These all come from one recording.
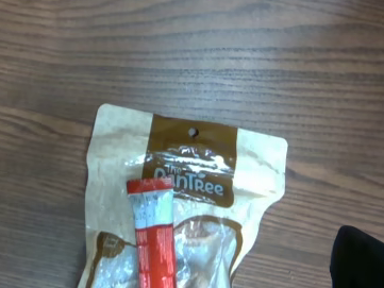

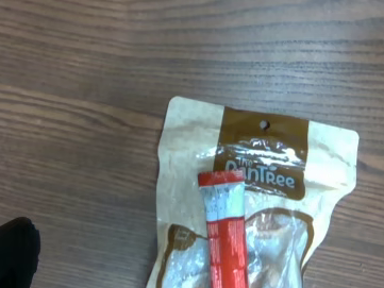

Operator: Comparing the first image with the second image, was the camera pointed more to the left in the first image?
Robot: no
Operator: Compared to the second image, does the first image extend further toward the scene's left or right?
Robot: right
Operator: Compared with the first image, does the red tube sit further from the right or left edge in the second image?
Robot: left
